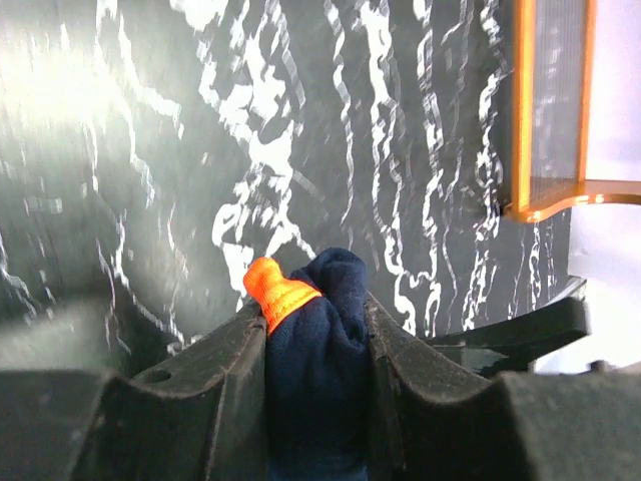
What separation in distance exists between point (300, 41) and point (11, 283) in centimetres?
19.5

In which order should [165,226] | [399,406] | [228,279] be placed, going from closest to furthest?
1. [399,406]
2. [165,226]
3. [228,279]

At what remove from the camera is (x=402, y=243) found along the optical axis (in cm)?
34.8

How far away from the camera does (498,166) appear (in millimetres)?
440

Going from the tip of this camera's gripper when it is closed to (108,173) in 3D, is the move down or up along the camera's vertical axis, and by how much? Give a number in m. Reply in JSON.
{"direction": "up", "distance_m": 0.049}

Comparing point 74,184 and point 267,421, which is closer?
point 267,421

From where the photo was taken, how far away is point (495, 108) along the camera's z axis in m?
0.420

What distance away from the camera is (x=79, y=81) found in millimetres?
183

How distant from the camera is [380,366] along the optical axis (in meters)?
0.095

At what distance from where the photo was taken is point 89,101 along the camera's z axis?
0.187 meters

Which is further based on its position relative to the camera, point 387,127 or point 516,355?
point 387,127

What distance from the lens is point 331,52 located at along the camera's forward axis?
0.272 metres

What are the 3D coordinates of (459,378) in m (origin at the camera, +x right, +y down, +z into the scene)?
(0.024, 0.024, 0.074)

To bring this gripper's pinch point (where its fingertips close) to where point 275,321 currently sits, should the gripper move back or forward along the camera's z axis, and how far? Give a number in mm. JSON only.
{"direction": "back", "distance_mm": 31}

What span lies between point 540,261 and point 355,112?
1.245 feet

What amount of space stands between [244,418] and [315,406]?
0.024 m

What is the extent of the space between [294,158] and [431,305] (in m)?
0.201

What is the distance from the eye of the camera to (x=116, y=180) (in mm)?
198

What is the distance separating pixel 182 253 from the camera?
0.736 feet

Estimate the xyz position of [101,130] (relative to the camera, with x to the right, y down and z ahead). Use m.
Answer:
(-0.097, -0.048, 0.191)

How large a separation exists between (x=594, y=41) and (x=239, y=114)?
0.497 meters

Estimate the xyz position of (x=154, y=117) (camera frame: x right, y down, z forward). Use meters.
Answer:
(-0.079, -0.058, 0.206)

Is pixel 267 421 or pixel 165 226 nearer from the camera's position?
pixel 267 421

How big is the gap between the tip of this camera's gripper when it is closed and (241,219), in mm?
110

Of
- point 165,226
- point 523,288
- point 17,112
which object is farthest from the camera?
point 523,288

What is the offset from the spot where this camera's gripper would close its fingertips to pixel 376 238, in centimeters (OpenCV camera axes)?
(4.3, -2.0, 17.7)

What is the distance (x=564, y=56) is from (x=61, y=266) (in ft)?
1.723
